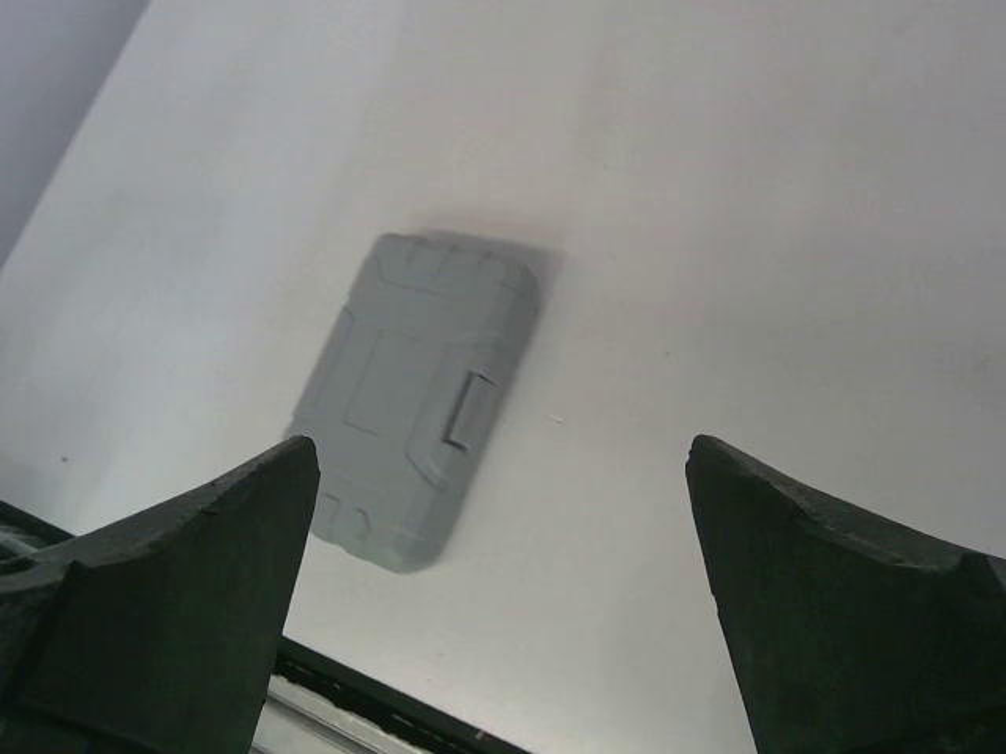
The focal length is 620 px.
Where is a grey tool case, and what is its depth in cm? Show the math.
Location: (417, 365)
Endpoints: (343, 547), (462, 248)
Apparent span = √((462 - 343)² + (547 - 248)²) = 322 px
Actual span ≈ 19.3 cm
Depth = focal length × actual span / apparent span = 620 × 19.3 / 322 = 37.2 cm
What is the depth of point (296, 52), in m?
0.590
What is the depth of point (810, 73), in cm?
39.4
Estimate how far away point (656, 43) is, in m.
0.445
